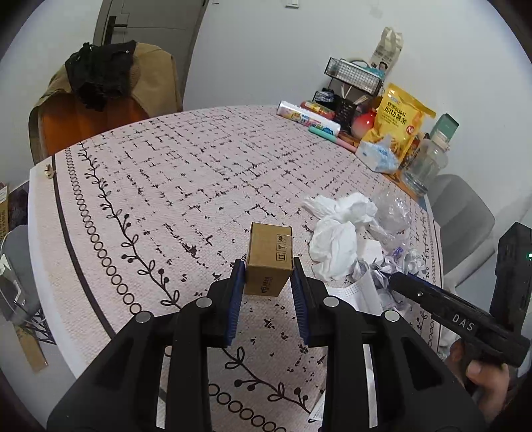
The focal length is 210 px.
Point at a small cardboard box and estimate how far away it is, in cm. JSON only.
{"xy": [268, 263], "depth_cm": 11.0}
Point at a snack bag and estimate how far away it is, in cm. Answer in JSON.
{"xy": [399, 114], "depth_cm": 56.1}
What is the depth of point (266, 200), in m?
0.273
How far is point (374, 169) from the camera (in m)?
0.505
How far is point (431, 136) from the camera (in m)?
0.664
